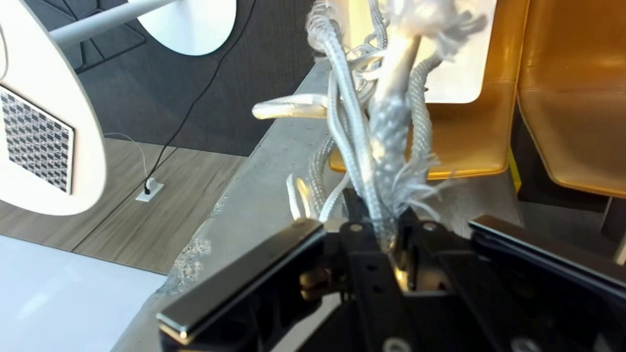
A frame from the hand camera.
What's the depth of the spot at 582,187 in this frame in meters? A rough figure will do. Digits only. 0.6
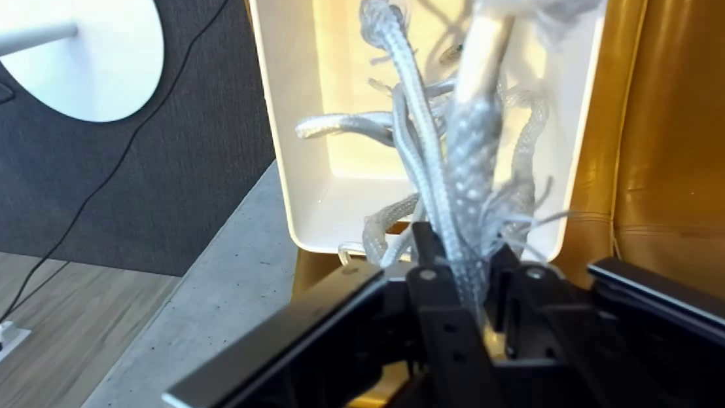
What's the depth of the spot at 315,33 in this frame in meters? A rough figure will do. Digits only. 0.6
